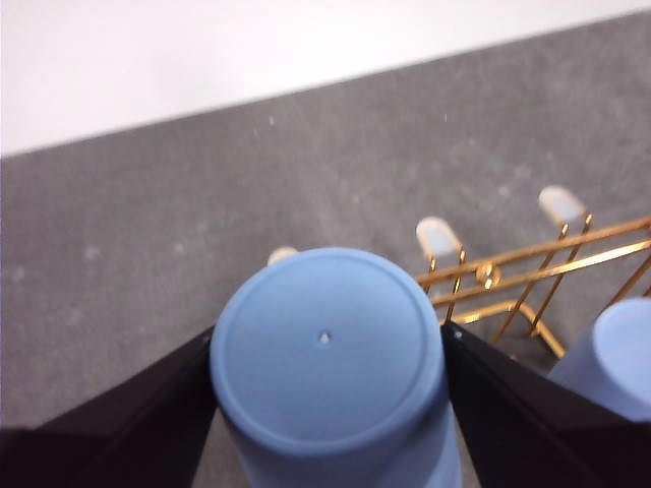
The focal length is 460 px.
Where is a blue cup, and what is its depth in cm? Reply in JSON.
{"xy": [329, 366], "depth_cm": 10.1}
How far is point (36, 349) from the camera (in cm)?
38.1
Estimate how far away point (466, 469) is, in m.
0.311
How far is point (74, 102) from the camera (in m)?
0.529
